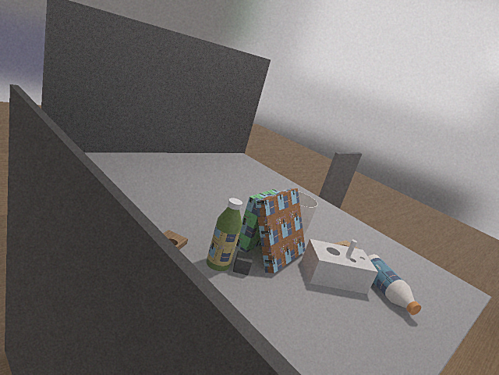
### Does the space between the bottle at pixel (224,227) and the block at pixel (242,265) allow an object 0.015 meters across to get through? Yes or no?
no

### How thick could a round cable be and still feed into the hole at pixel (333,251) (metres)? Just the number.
0.036

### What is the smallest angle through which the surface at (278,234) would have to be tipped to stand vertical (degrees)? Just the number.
28

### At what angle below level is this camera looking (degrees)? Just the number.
21

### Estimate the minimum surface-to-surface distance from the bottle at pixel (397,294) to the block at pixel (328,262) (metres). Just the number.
0.011

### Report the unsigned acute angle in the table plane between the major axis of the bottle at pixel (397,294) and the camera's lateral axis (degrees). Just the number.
72

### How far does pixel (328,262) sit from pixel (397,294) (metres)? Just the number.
0.184

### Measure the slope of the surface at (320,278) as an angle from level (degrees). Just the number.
90

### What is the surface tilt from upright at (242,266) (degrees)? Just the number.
0

